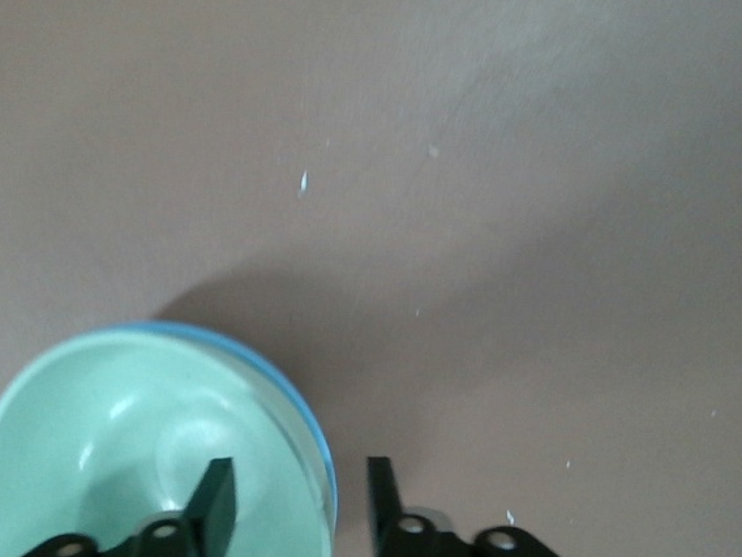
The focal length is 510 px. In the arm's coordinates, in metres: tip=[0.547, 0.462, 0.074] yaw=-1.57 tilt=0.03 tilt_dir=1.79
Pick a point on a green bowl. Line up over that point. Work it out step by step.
Green bowl: pixel (102, 437)
Where the gripper would land: (314, 404)
Offset right in the image ≈ -0.086 m
Offset up in the image ≈ -0.002 m
Image right, in the arm's axes = (cos(yaw), sin(yaw)) = (cos(-1.57), sin(-1.57)) = (0.001, -1.000)
Image up, in the arm's axes = (-sin(yaw), cos(yaw)) = (1.000, 0.001)
Move = offset right × image right + offset up × image up = -0.086 × (0.001, -1.000) + (-0.002) × (1.000, 0.001) = (-0.002, 0.086) m
Goal = tip + move = (0.547, 0.462) + (-0.002, 0.086) = (0.545, 0.548) m
Distance to move = √((-0.002)² + 0.086²) = 0.086 m
Lined up to begin with (within 0.02 m)? 0.086 ≥ 0.02, so no
